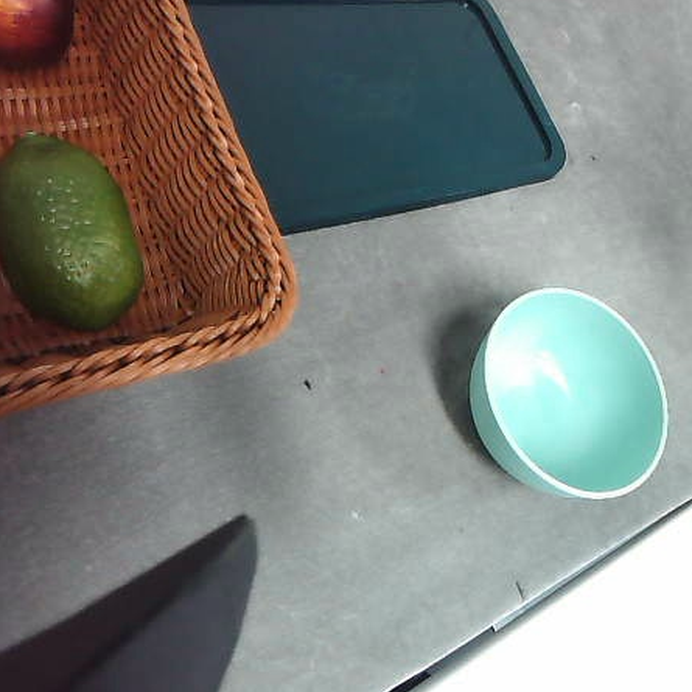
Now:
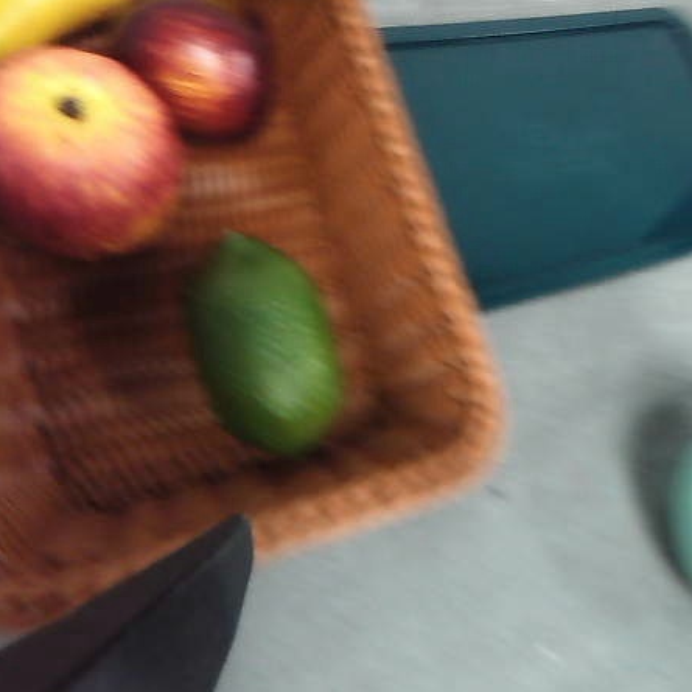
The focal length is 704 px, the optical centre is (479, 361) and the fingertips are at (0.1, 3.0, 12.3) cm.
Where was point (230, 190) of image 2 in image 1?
[31, 113]
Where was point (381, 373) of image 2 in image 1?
[182, 271]
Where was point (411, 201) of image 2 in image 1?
[203, 109]
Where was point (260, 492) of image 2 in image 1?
[60, 359]
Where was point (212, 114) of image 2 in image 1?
[7, 28]
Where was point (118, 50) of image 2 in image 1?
out of view
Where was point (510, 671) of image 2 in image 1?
[321, 531]
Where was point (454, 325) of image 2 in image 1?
[245, 213]
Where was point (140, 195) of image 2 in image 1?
out of view
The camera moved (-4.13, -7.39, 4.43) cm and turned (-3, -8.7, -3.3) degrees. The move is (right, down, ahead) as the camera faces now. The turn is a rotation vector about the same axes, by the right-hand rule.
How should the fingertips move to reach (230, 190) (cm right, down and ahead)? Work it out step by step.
In image 1: (31, 113)
Lens distortion: small
Corrected for the turn = (31, 113) rotated by (3, 8.7, 3.3) degrees = (176, 71)
Disparity in y = 71 - 190 = -119 px
Pixels from centre = 71 - 361 = -290 px
Depth = (focal length · move down - pixels from centre · move ahead) / disparity = (704 · (-7.39) - (-290) · 4.43) / (-119) = (-5202.56 - (-1284.7)) / (-119) = -3917.86 / (-119) = 32.9 cm
Right of the camera = (x - centre x) · depth / focal length = (230 - 479) · 32.9 / 704 = -11.6 cm
Down from the camera = (y - centre y) · depth / focal length = (190 - 361) · 32.9 / 704 = -8.0 cm
Offset = (right, down, depth) - fingertips = (-11.6, -8.0, 32.9) - (0.1, 3.0, 12.3) = (-11.7, -11.0, 20.6) cm
Is that point where the fingertips would close? no
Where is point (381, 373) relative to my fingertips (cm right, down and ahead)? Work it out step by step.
In image 1: (182, 271)
Lens distortion: small
Corrected for the turn = (182, 271) rotated by (3, 8.7, 3.3) degrees = (306, 225)
Disparity in y = 225 - 373 = -148 px
Pixels from centre = 225 - 361 = -136 px
Depth = (focal length · move down - pixels from centre · move ahead) / disparity = (704 · (-7.39) - (-136) · 4.43) / (-148) = (-5202.56 - (-602.48)) / (-148) = -4600.08 / (-148) = 31.1 cm
Right of the camera = (x - centre x) · depth / focal length = (381 - 479) · 31.1 / 704 = -4.3 cm
Down from the camera = (y - centre y) · depth / focal length = (373 - 361) · 31.1 / 704 = 0.5 cm
Offset = (right, down, depth) - fingertips = (-4.3, 0.5, 31.1) - (0.1, 3.0, 12.3) = (-4.4, -2.5, 18.8) cm
Is that point where the fingertips would close? no
